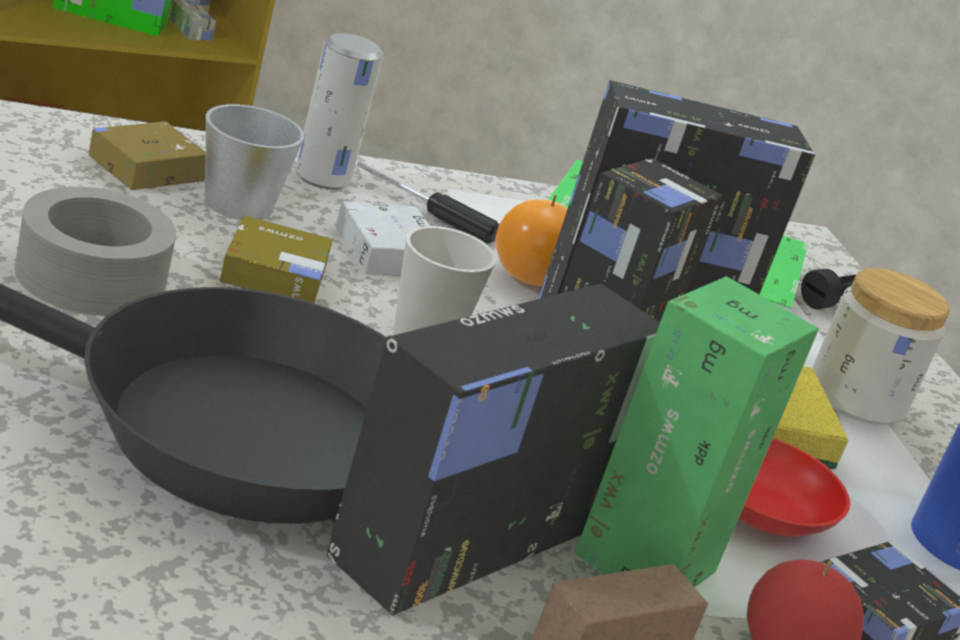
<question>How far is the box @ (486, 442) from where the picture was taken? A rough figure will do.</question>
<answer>about 899 mm</answer>
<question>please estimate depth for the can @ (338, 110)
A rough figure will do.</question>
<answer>about 1387 mm</answer>
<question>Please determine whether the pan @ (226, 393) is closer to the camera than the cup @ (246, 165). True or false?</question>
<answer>true</answer>
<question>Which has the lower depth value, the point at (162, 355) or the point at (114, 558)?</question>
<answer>the point at (114, 558)</answer>
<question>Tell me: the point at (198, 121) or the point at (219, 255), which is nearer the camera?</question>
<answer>the point at (219, 255)</answer>
